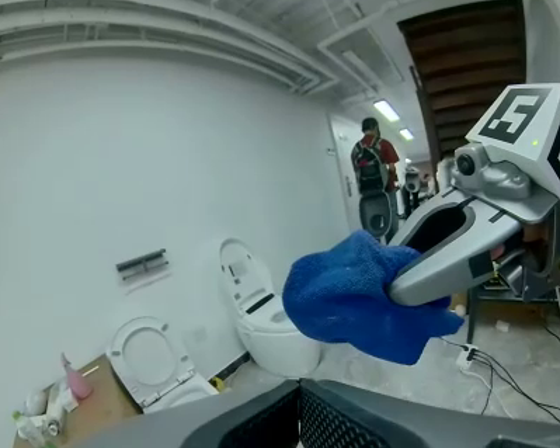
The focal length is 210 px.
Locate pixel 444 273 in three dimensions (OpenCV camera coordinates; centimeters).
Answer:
(10.5, 2.7, 11.1)

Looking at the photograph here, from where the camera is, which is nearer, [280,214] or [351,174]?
[280,214]

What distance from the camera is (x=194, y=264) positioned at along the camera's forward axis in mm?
1456

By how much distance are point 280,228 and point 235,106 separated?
1253mm

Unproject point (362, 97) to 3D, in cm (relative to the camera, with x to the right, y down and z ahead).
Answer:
(131.6, -217.1, 329.1)

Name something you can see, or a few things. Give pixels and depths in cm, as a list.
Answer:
- cloth [345,301]: 14.0 cm

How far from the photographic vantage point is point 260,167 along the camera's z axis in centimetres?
207.8

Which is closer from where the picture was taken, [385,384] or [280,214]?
[385,384]

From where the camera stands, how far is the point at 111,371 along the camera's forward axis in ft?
2.41

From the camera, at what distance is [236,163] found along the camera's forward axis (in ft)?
6.17

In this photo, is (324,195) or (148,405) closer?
(148,405)

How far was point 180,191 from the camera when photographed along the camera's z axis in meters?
1.49

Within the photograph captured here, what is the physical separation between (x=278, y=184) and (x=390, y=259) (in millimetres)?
2133

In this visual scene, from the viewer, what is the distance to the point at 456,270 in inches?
4.20

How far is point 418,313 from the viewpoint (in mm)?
131

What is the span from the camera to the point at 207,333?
1.40 meters

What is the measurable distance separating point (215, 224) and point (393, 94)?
3.66m

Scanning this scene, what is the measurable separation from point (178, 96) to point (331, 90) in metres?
2.56
